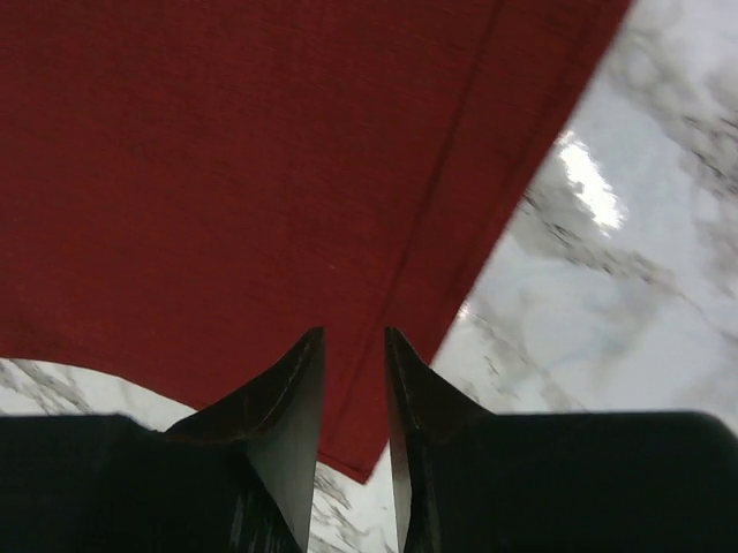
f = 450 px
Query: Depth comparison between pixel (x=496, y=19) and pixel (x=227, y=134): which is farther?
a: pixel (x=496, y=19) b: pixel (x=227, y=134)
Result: b
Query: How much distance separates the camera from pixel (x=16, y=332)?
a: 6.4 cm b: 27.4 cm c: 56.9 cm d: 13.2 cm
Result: b
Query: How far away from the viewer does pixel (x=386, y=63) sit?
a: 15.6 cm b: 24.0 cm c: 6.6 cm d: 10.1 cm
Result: a
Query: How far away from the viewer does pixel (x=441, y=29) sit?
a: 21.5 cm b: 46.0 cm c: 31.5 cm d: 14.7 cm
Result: d
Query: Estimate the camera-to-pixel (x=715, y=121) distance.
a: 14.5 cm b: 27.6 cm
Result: a
